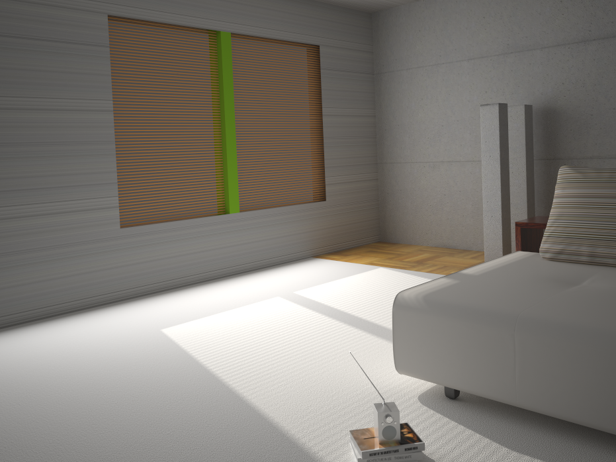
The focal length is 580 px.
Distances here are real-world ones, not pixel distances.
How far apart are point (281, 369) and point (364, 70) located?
5.18 meters

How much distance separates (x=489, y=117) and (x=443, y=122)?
146 cm

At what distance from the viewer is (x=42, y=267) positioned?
4871mm

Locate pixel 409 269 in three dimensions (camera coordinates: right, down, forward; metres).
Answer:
(1.08, 0.40, 6.28)

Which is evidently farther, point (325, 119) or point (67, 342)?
point (325, 119)

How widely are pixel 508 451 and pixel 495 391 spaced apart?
0.30m

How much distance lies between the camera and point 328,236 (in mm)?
7401

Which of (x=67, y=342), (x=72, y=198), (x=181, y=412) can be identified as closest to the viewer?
(x=181, y=412)

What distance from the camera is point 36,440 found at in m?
2.82

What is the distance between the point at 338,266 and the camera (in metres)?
6.58

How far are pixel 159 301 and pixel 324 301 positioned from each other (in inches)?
59.4

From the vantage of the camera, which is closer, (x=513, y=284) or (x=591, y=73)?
(x=513, y=284)

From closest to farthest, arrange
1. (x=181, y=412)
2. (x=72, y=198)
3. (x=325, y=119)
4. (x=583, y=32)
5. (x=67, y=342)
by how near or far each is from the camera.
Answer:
(x=181, y=412) < (x=67, y=342) < (x=72, y=198) < (x=583, y=32) < (x=325, y=119)

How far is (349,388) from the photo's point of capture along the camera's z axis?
128 inches

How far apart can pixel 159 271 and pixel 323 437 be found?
11.0 feet

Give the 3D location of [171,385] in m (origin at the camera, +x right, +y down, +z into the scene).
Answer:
(-0.77, 0.87, 3.40)

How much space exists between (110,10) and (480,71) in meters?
4.18

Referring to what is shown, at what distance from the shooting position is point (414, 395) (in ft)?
10.3

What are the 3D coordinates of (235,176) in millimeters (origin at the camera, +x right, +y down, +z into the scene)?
(-777, -588, 6269)

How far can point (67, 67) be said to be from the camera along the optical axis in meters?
4.87

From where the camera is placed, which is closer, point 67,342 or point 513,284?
point 513,284

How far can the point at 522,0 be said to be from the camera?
6.34m

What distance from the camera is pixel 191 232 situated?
233 inches
